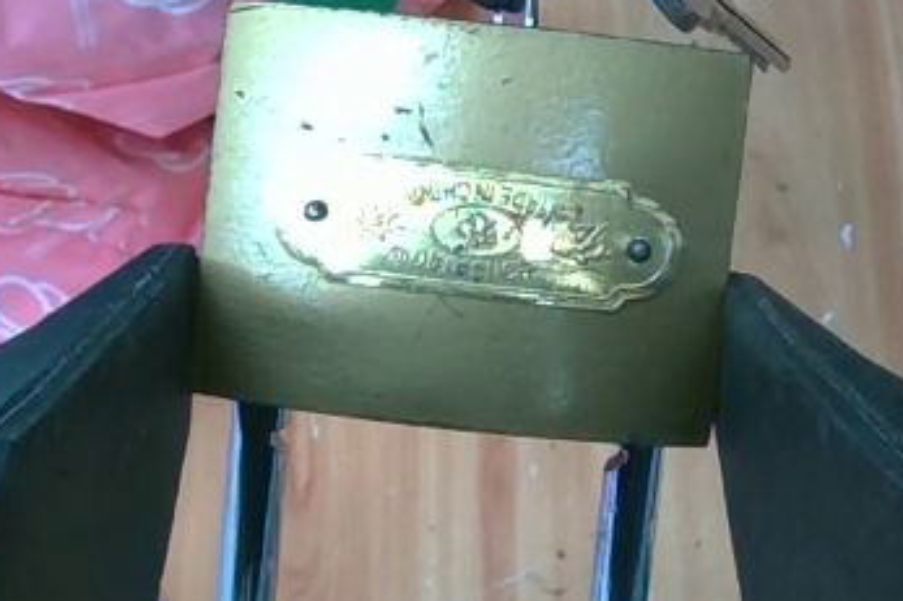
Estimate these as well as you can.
[request] A person faces the camera. To push the thin key near (x=690, y=1) toward the brass padlock near (x=469, y=209), which way should they slide it, their right or left?
[reply] Right
[request] Once the image is turned upside down by a half-turn rotation, is the thin key near (x=690, y=1) on the right or left of the brass padlock near (x=469, y=209)?
[reply] Left
